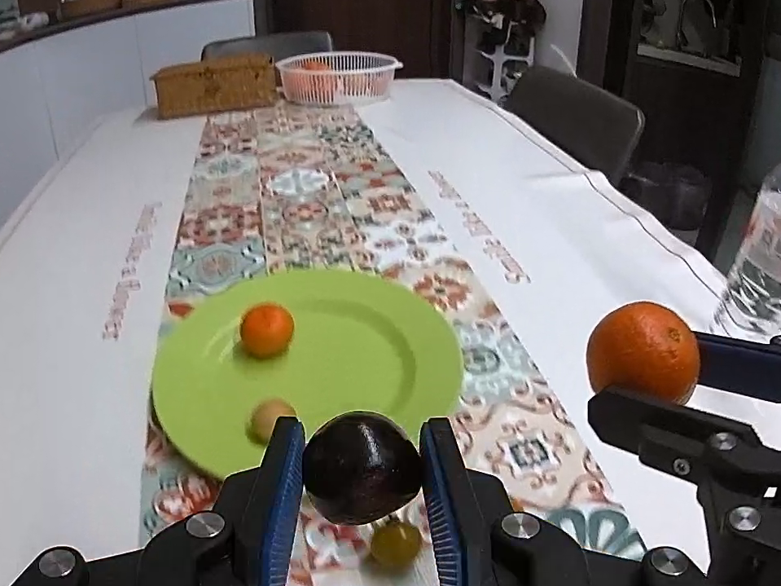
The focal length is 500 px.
breadth of the dark purple fruit at (360, 465) - 0.026 m
camera-to-dark purple fruit at (360, 465) distance - 0.105 m
depth of the green plate at (369, 344) - 0.383 m
